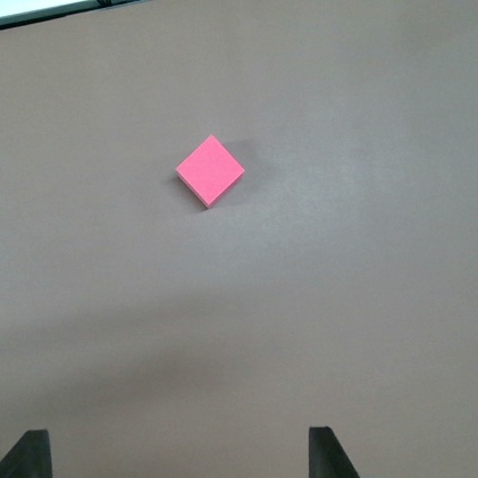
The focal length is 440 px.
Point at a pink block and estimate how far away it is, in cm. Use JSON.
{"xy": [209, 170], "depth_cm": 52.5}
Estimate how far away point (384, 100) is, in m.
0.573
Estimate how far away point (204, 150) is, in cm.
52.4
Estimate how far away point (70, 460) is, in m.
0.616
